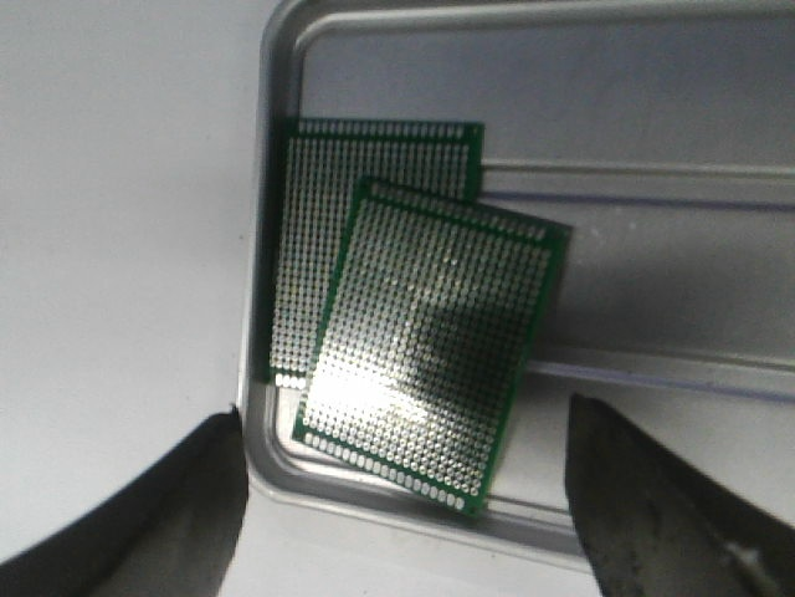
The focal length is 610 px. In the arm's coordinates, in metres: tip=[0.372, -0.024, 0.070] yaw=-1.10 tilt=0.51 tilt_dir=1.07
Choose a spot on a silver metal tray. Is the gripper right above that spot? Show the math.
Silver metal tray: pixel (639, 118)
Where the gripper would land: (471, 407)
Gap right in the image ≈ 0.046 m
Gap up in the image ≈ 0.075 m
Image right, in the arm's axes = (cos(yaw), sin(yaw)) = (cos(-1.10), sin(-1.10)) = (0.454, -0.891)
Image up, in the arm's axes = (-sin(yaw), cos(yaw)) = (0.891, 0.454)
Move = gap right × image right + gap up × image up = 0.046 × (0.454, -0.891) + 0.075 × (0.891, 0.454) = (0.088, -0.007) m
New position = tip + move = (0.372, -0.024) + (0.088, -0.007) = (0.460, -0.031) m
Distance to move = √(0.088² + (-0.007)²) = 0.088 m
Lined up (within 0.02 m)? 0.088 ≥ 0.02, so no
